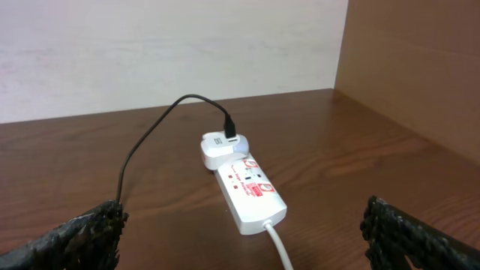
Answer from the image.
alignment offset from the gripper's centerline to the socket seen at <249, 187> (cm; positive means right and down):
+1.4, +12.3
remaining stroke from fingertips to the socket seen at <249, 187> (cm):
18.7
